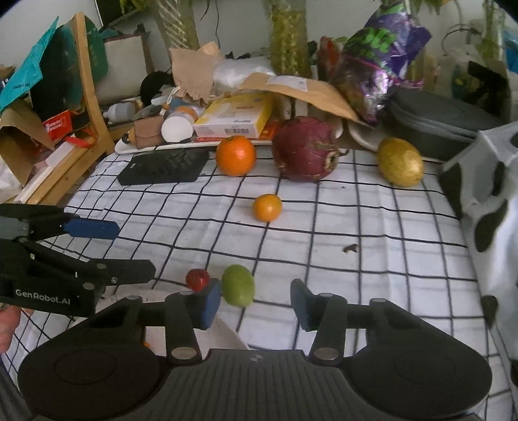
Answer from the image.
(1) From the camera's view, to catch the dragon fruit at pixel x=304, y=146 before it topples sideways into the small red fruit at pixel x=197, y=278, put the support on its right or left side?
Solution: left
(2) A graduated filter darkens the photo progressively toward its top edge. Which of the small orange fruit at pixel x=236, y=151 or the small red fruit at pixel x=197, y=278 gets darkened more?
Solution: the small orange fruit
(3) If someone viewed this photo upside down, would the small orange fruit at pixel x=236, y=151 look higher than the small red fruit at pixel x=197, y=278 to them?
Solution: no
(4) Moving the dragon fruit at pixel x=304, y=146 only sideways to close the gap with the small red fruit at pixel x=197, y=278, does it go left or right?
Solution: left
